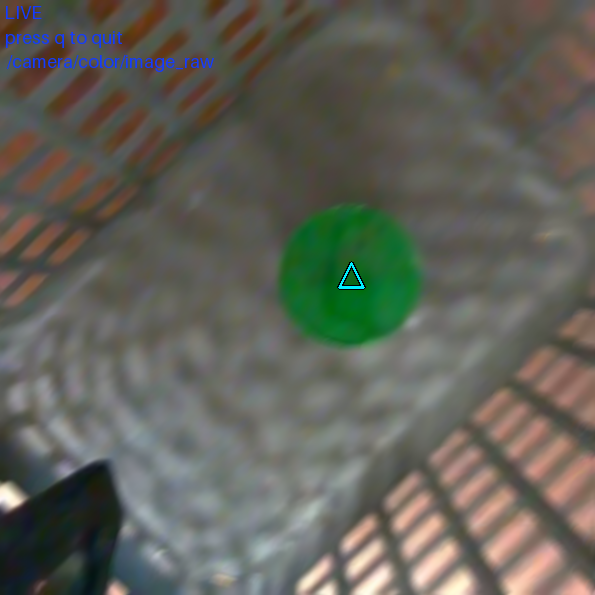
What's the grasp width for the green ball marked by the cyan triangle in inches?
2.6 inches.
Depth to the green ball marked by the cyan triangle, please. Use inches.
9.8 inches.
